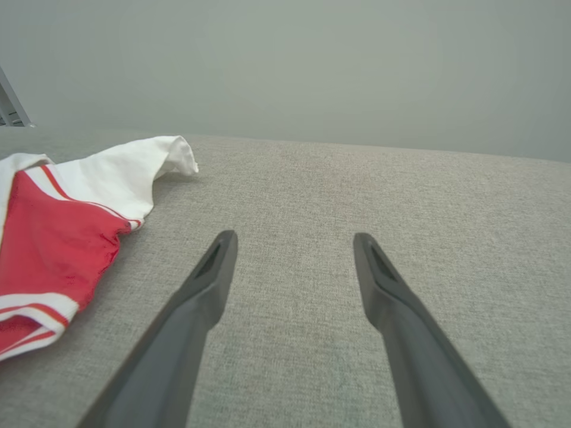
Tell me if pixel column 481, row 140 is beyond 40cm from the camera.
yes
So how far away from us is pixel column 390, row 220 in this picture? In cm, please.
21.8cm
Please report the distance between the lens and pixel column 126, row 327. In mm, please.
149mm
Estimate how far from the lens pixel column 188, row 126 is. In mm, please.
586mm
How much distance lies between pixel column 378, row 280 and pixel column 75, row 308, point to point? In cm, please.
14.8cm
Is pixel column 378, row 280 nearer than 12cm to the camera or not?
yes
